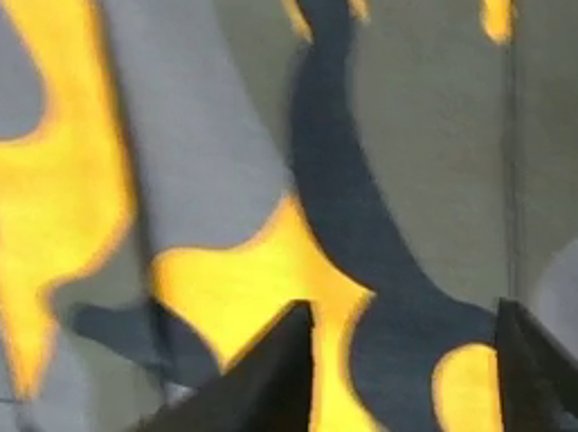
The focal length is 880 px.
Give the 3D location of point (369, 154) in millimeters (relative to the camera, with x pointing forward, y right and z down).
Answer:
(195, 18, -14)

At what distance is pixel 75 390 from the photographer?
10.13 inches

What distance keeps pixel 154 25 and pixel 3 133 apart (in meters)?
0.056

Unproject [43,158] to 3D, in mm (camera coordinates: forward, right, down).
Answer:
(233, -61, -15)

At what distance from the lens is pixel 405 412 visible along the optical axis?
8.44 inches

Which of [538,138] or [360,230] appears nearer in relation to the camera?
[538,138]

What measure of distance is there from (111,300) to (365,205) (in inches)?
3.12

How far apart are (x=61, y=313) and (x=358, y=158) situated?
10.1cm

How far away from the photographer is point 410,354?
20.8cm

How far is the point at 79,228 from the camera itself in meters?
0.235

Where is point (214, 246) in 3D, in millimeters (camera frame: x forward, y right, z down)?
(221, -17, 7)

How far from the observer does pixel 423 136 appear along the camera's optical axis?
18.8cm

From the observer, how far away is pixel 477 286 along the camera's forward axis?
195mm

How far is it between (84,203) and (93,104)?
0.027m

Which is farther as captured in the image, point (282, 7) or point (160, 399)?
point (160, 399)

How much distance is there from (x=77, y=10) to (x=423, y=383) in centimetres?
12.0

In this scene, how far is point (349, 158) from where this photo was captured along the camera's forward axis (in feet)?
0.648

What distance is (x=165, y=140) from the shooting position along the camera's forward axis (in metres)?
0.215

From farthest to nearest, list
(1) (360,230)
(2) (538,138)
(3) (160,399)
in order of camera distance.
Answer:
(3) (160,399)
(1) (360,230)
(2) (538,138)

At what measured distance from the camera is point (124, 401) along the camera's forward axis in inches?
9.86

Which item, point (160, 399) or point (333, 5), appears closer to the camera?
point (333, 5)

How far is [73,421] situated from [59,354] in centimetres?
2.2

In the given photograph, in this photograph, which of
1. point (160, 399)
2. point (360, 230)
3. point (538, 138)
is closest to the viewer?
point (538, 138)
